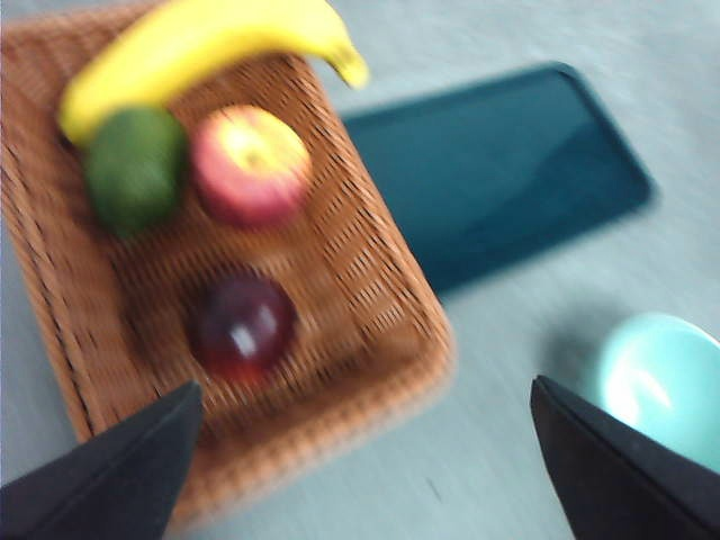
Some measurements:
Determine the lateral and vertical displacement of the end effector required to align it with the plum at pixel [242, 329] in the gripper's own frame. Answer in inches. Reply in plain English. Shift 2.6 inches left and 2.0 inches down.
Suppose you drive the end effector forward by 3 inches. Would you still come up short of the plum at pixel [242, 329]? yes
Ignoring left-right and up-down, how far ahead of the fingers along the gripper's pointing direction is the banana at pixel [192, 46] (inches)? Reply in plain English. Still 9.4 inches.
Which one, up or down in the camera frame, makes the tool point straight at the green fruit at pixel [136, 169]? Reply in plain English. I'd say up.
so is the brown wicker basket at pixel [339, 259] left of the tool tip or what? yes
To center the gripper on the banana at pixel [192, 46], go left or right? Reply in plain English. I'd say left.
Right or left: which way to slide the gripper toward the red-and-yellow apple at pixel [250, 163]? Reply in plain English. Left.
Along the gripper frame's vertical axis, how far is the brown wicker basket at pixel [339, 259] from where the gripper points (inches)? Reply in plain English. It's 1.7 inches down in the gripper's frame.
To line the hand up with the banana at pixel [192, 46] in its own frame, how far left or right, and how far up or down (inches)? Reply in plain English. Move 4.3 inches left and 3.5 inches up.
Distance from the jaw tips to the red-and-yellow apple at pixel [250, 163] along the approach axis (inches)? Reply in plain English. I'd say 7.5 inches.
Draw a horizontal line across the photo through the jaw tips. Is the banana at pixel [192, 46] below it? No.
